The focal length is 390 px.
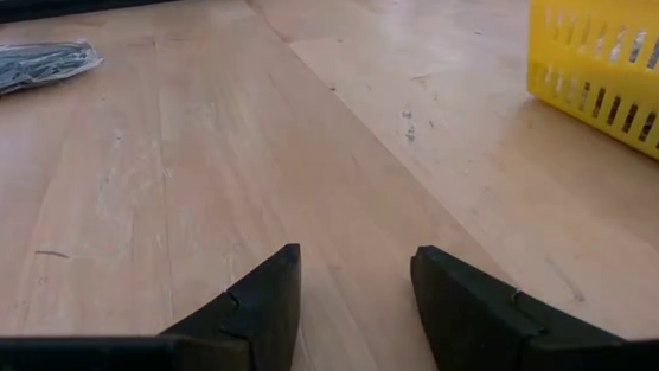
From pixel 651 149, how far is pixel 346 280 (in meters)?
0.128

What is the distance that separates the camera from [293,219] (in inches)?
5.25

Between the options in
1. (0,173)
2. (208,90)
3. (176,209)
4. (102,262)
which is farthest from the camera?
(208,90)

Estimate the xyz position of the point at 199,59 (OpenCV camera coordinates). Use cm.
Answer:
(-9.0, -8.7, 26.6)

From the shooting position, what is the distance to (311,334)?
0.323 ft

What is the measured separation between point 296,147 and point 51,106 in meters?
0.155

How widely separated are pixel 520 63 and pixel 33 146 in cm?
27.1

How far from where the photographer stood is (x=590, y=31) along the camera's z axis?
0.503ft

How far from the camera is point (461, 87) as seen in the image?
0.213 m

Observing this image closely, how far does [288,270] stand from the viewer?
0.086 meters

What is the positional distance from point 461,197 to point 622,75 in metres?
0.078

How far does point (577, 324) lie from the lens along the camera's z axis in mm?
63

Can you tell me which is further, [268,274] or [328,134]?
[328,134]

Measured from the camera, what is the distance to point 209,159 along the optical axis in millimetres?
166

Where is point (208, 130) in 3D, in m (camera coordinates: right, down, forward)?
(-0.059, -0.026, 0.186)

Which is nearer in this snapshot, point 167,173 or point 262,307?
point 262,307

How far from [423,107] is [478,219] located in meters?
0.083

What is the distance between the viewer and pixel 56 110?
0.694ft

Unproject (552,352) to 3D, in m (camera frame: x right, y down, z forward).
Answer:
(0.030, 0.023, 0.052)

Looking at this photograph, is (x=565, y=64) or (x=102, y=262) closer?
(x=102, y=262)

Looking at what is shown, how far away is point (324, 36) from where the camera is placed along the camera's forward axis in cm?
29.5

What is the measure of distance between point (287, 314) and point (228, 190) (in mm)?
77

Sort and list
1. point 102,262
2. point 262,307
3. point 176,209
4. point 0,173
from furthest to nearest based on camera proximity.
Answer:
point 0,173, point 176,209, point 102,262, point 262,307
